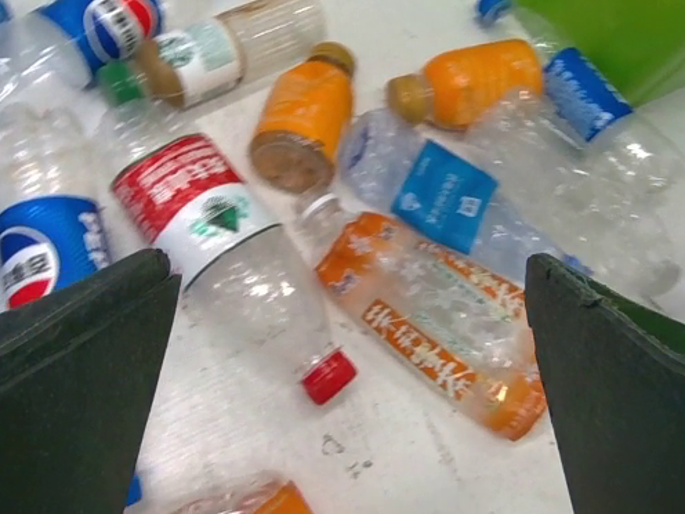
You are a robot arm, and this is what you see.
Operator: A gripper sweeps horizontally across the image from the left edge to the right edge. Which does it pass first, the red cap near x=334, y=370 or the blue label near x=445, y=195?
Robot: The red cap
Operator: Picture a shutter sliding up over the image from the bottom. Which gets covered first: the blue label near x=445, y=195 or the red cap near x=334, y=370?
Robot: The red cap
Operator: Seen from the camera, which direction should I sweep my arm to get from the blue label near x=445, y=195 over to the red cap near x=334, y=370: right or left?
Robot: Left
